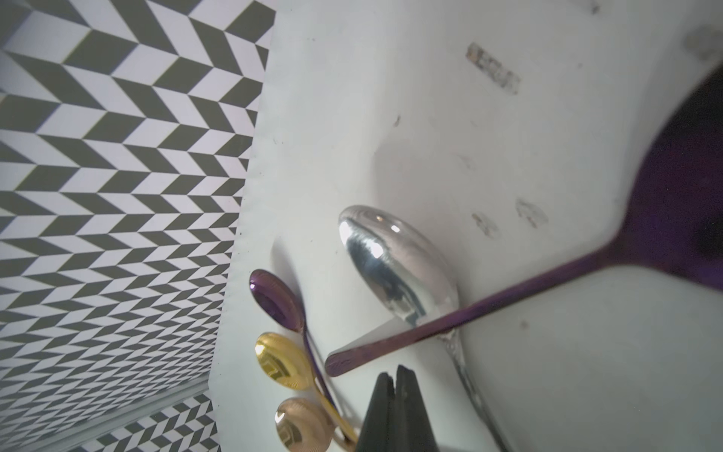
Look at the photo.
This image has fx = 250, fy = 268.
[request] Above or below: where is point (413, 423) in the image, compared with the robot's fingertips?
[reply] Below.
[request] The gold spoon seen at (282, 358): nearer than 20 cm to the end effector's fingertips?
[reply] Yes.
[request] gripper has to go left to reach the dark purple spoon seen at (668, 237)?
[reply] No.
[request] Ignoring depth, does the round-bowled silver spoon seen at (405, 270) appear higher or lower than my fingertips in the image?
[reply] Higher.
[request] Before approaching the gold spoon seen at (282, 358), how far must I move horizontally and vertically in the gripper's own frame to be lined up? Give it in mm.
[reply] Left: 65 mm; down: 54 mm.
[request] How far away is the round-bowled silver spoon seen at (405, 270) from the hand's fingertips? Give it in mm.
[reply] approx 42 mm
